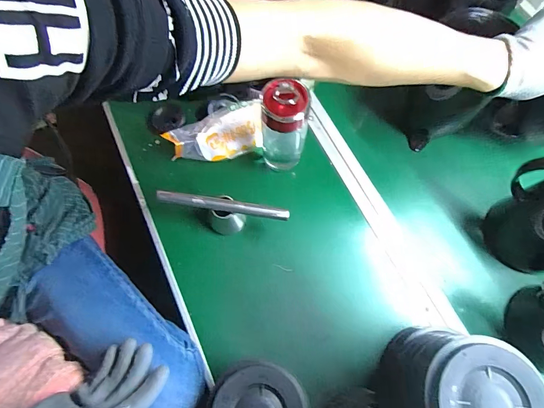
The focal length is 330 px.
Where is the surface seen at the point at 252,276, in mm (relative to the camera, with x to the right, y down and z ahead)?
(-31, 116, 527)

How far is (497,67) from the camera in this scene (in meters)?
0.330

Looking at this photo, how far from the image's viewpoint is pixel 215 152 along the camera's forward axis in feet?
1.840

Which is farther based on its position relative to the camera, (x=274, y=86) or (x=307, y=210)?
(x=307, y=210)

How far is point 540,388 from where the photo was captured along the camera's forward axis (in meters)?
0.313

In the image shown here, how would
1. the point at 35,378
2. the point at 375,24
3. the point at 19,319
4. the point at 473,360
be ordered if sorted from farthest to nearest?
1. the point at 19,319
2. the point at 35,378
3. the point at 473,360
4. the point at 375,24

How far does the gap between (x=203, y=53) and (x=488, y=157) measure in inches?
21.23

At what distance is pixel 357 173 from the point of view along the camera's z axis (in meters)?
0.602

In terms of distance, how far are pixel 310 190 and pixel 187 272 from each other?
246 mm

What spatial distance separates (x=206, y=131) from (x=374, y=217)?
325 mm

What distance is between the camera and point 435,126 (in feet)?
1.863

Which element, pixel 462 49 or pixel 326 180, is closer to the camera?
pixel 462 49

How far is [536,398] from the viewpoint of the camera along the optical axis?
314 millimetres

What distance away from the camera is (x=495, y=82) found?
334 millimetres

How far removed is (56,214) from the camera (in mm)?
518

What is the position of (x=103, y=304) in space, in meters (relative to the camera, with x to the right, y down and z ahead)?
(-0.224, 0.133, 0.441)

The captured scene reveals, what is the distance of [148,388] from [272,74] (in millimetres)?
356

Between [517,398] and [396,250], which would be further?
[396,250]

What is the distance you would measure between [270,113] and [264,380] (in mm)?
335

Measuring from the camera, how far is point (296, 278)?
52.8cm

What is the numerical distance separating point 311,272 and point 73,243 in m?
0.366

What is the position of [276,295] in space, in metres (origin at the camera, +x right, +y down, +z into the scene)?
(0.007, 0.143, 0.517)

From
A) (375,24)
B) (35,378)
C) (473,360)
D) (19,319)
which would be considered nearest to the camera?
(375,24)
